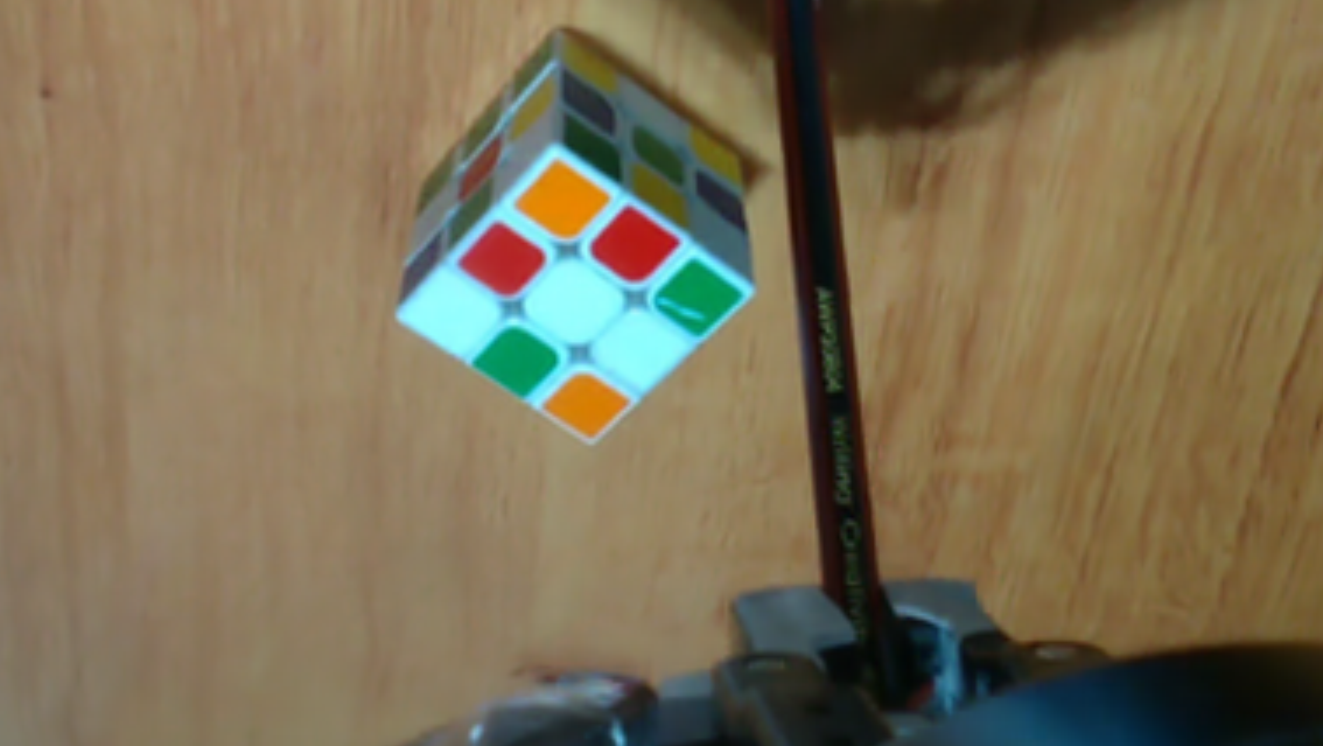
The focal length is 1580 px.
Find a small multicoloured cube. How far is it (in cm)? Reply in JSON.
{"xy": [575, 278], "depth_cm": 32.7}
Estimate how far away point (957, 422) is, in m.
0.418
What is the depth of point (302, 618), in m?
0.462
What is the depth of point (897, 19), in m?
0.354
